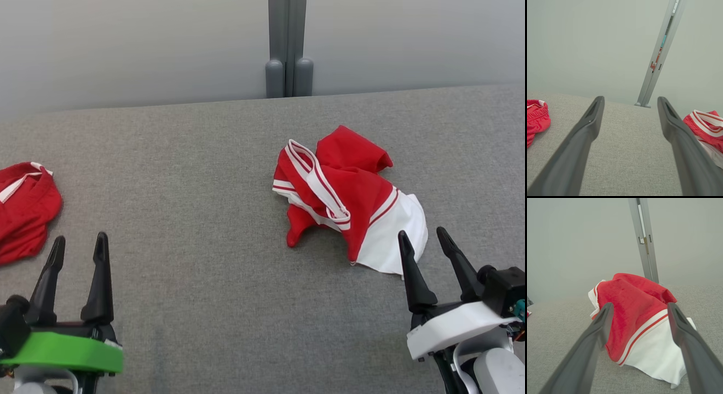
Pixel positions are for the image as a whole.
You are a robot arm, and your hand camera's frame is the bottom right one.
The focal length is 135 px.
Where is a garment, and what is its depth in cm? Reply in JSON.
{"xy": [636, 314], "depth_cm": 19.9}
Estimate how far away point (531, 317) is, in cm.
45.8
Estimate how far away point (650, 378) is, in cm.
19.3
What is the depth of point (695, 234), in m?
0.60
